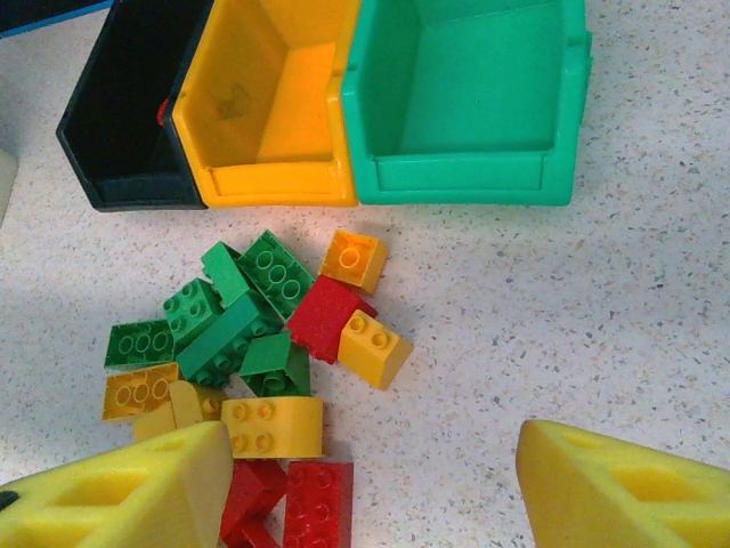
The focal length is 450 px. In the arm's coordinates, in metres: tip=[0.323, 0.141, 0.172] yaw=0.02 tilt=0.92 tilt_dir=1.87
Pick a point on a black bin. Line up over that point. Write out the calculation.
Black bin: pixel (115, 114)
Spot straight below the gripper: (479, 459)
Error right in the image ~ -0.264 m
Error up in the image ~ 0.271 m
Image right, in the arm's axes = (cos(yaw), sin(yaw)) = (cos(0.02), sin(0.02)) = (1.000, 0.020)
Image up, in the arm's axes = (-sin(yaw), cos(yaw)) = (-0.020, 1.000)
Move = error right * image right + error up * image up = -0.264 * (1.000, 0.020) + 0.271 * (-0.020, 1.000) = (-0.269, 0.266) m
Target = tip + move = (0.323, 0.141) + (-0.269, 0.266) = (0.054, 0.407) m
Length of the move = sqrt((-0.269)**2 + 0.266**2) = 0.378 m
Lined up to begin with (within 0.02 m)? 0.378 >= 0.02, so no
